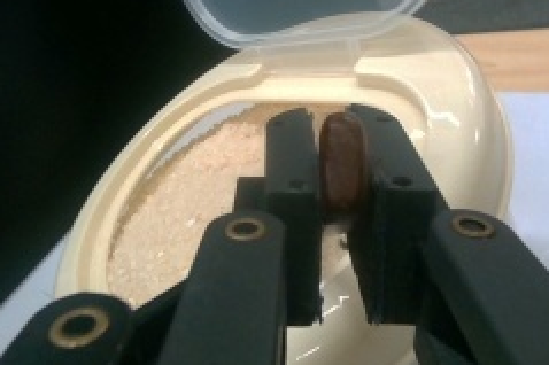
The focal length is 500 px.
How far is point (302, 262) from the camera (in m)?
0.080
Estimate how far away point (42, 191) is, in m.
1.114
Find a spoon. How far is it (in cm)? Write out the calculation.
Location: (343, 159)
Edge pixels: (341, 113), (347, 227)
Span in the image = √((347 - 341)² + (227 - 113)²) = 114 px
True span ≈ 2.1 cm
Depth = focal length × true span / span in the image = 500 × 2.1 / 114 = 9.2 cm
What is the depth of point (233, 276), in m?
0.062
